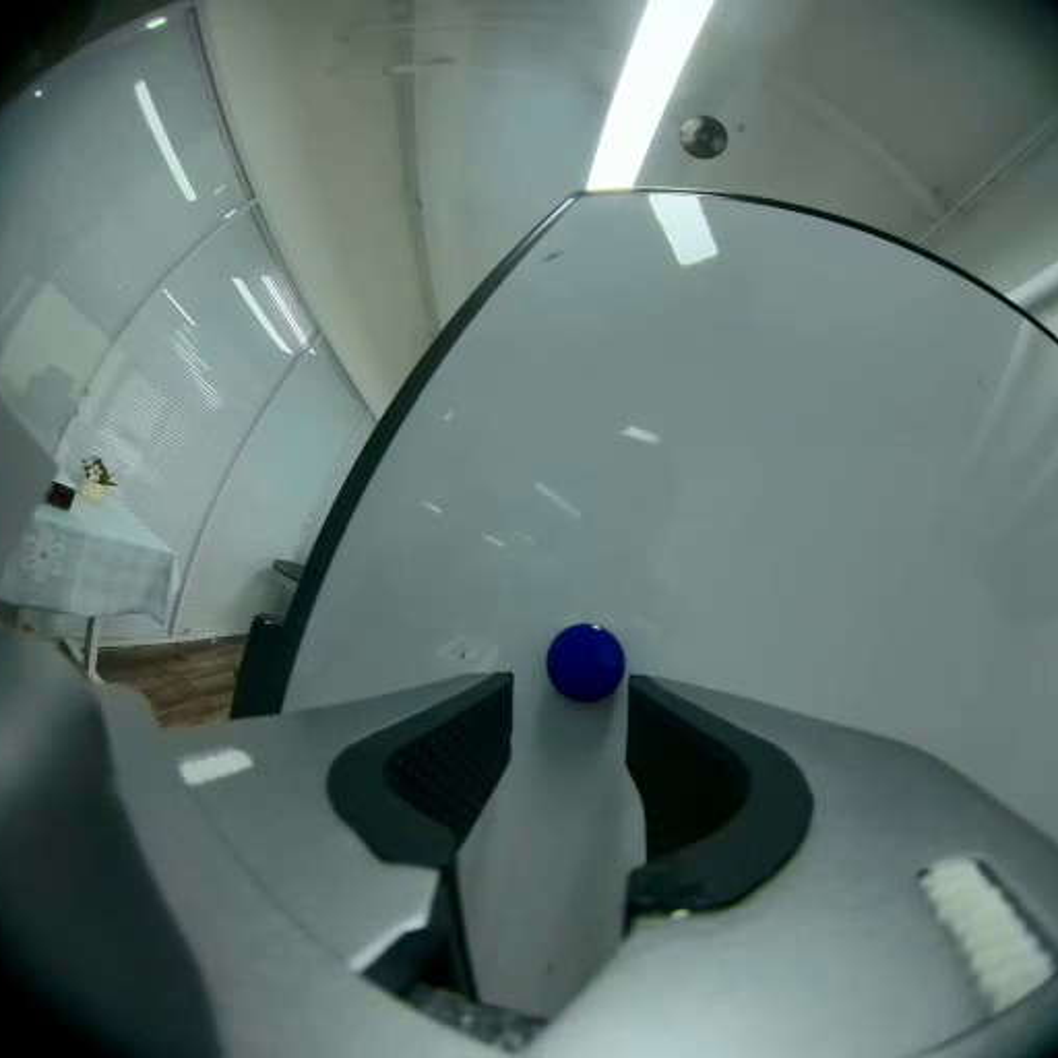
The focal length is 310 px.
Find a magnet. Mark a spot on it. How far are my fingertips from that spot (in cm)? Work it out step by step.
Where the fingertips would meet: pixel (548, 669), depth: about 10.7 cm
Magnet: pixel (585, 662), depth: about 11.1 cm
Forward = object depth - fingertip depth = 11.1 - 10.7 = 0.4 cm
Right of the fingertips: about 1.4 cm
Down from the fingertips: about -0.1 cm
Distance = sqrt(forward^2 + right^2 + down^2) = sqrt(0.4^2 + 1.4^2 + (-0.1)^2) = 1.5 cm
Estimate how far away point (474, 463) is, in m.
0.161
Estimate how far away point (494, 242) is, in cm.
177.3
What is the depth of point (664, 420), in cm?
14.7
